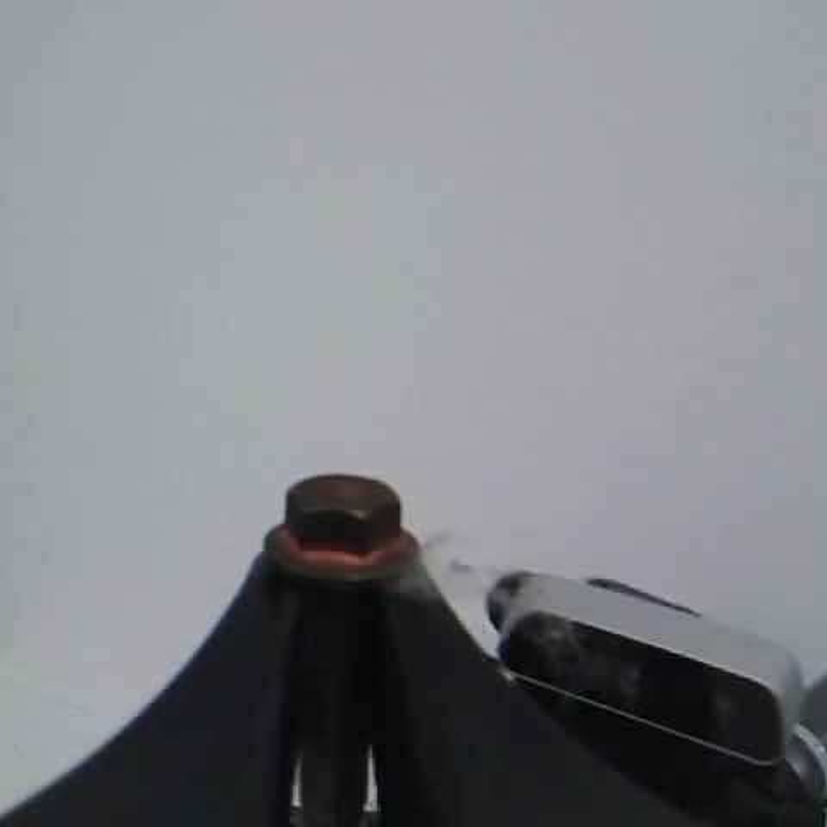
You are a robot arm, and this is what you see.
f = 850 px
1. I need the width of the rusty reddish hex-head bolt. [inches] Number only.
0.6
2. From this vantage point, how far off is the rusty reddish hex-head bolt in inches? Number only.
4.0
